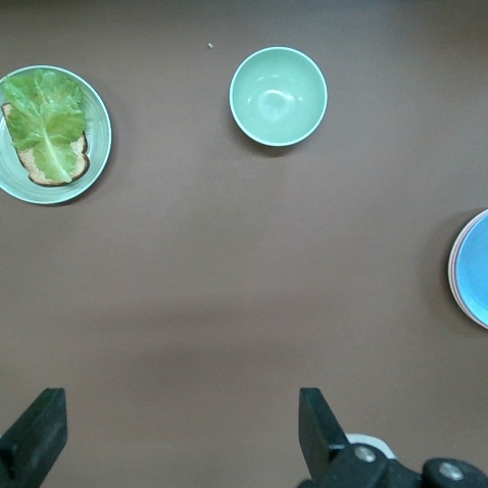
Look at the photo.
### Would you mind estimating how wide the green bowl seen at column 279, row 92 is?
Roughly 0.135 m.

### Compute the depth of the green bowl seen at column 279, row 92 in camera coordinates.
0.581 m from the camera.

